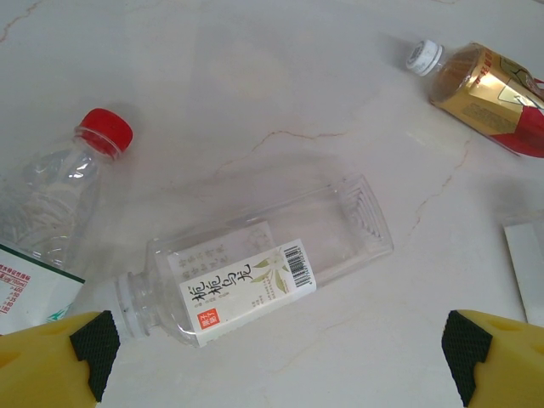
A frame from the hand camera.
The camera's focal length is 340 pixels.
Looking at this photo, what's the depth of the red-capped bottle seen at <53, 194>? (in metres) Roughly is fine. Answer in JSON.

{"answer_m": 0.23}

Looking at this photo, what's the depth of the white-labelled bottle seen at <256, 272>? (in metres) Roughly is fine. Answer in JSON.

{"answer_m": 0.20}

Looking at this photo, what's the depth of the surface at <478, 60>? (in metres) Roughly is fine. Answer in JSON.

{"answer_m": 0.30}

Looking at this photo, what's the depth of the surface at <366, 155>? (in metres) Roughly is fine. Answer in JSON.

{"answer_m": 0.31}

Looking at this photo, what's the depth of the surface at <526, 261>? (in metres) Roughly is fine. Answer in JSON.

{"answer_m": 0.33}

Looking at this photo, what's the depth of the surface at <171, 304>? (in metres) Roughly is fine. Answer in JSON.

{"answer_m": 0.19}

